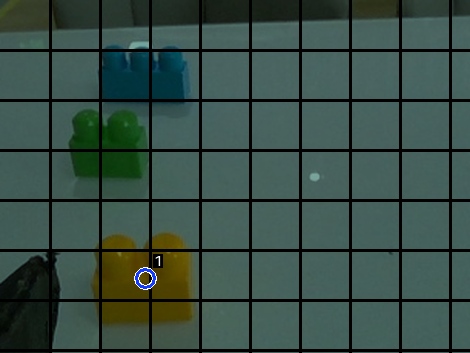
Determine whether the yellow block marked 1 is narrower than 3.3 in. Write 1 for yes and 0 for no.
1
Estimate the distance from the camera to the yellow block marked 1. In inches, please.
From where the picture was taken, the yellow block marked 1 is about 15.6 in away.
